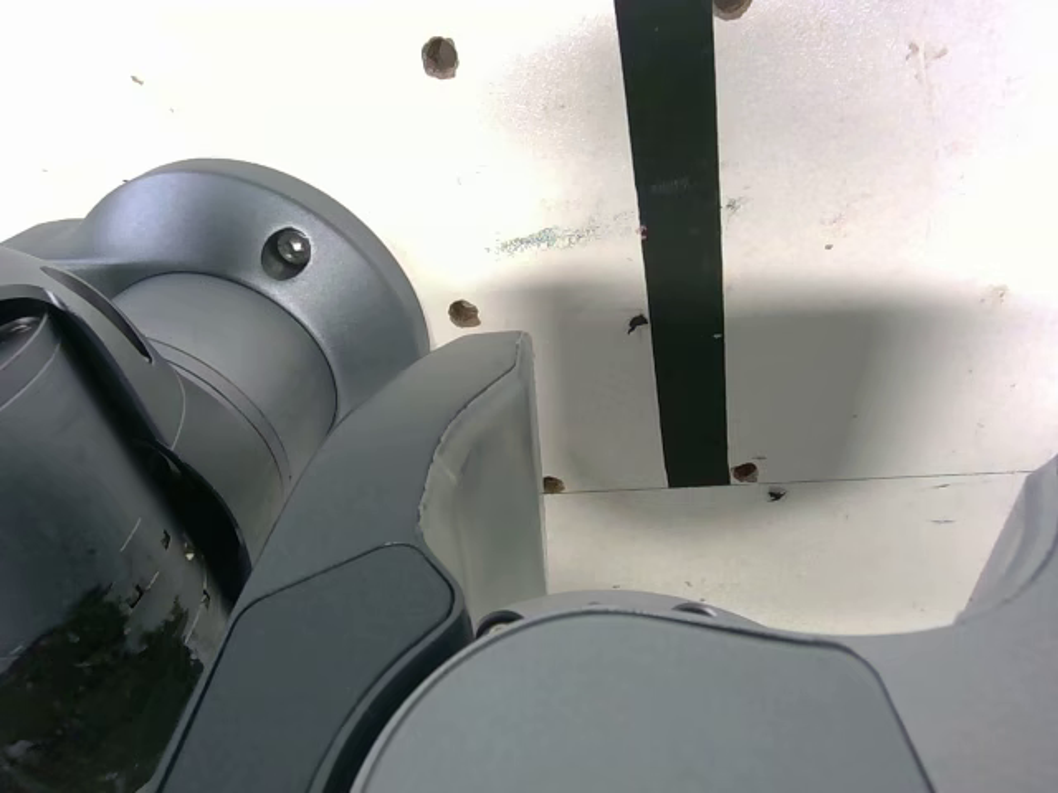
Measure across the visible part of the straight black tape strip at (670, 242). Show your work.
Actual size ≈ 2.0 cm
Edge pixels: (641, 244), (722, 240)
Apparent size = √((722 - 641)² + (244 - 240)²) = 81 px
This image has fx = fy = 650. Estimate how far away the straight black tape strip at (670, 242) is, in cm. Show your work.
Depth = focal length × actual size / apparent size = 650 × 2.0 / 81 = 16.0 cm
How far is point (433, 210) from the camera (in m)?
0.17
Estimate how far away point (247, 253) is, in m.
0.16
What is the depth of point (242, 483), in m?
0.13
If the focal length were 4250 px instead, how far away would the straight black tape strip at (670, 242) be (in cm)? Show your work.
Depth = focal length × actual size / apparent size = 4250 × 2.0 / 81 = 104.9 cm
